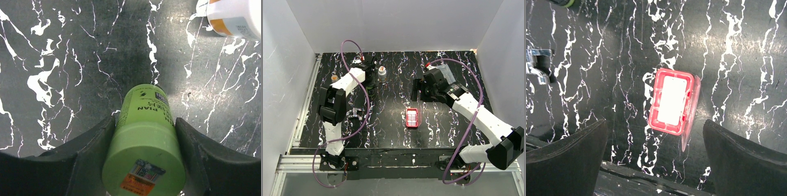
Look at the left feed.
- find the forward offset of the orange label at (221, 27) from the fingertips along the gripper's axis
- 5.3 centimeters
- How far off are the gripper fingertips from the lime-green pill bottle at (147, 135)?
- 4.8 centimeters
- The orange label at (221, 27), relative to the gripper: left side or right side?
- right
